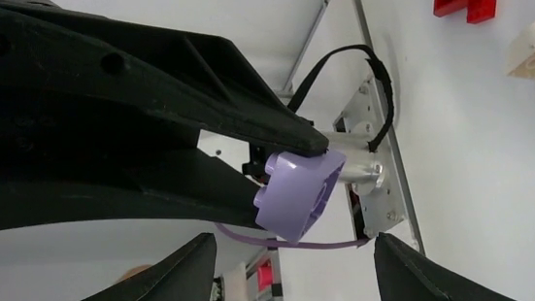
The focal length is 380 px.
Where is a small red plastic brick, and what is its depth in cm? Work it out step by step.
Pixel: (482, 11)
Edges: (467, 10), (495, 10)
Span in the image = 495 - 467 = 28 px
True span: about 2.3 cm
Distance = focal length * true span / span in the image = 380 * 2.3 / 28 = 31.2 cm
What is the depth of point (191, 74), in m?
0.16
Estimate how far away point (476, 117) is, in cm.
34.4
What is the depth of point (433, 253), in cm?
39.7
